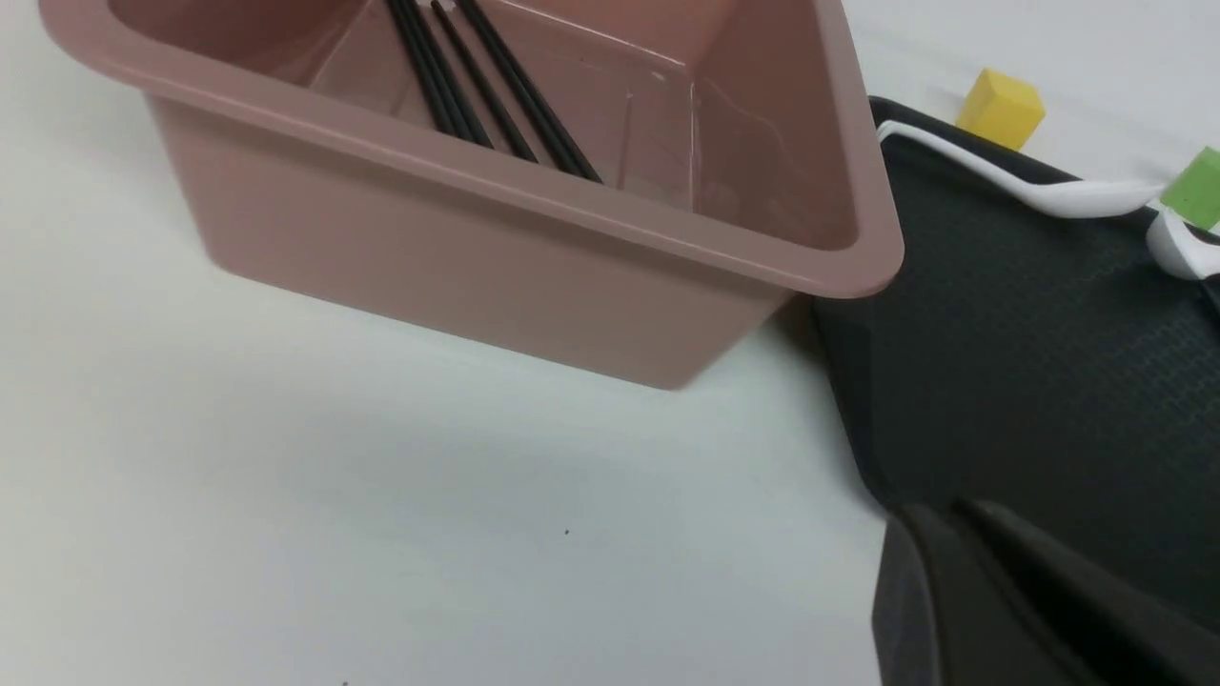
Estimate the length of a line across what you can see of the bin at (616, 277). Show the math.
Actual size ≈ 19.8 cm
Edges: (185, 194), (889, 194)
Size in pixels = 889 − 185 = 704 px
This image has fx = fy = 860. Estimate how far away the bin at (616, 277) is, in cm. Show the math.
Distance from the camera = focal length × actual size ÷ size in pixels = 860 × 19.8 ÷ 704 = 24.2 cm
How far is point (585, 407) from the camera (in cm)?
27.4
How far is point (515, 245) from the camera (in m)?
0.228
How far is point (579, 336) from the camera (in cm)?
26.5
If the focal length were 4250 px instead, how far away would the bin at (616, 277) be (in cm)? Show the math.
Distance from the camera = focal length × actual size ÷ size in pixels = 4250 × 19.8 ÷ 704 = 119.5 cm
